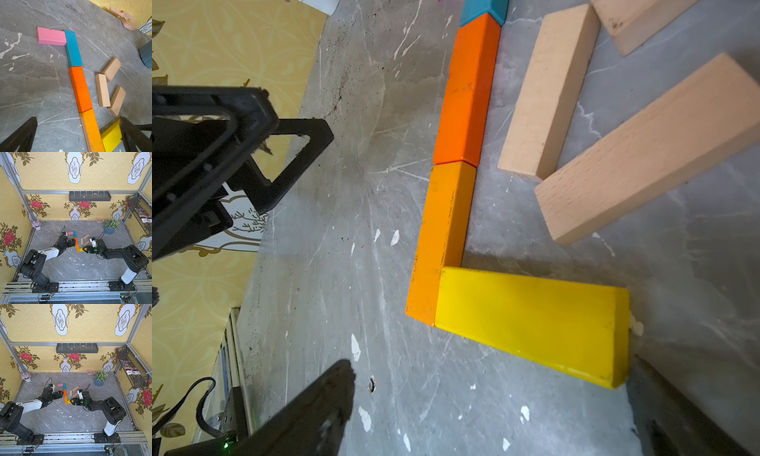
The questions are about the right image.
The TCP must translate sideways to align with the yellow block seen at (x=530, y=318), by 1.8 centimetres right.
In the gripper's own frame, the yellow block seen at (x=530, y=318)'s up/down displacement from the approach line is 0.3 centimetres up.
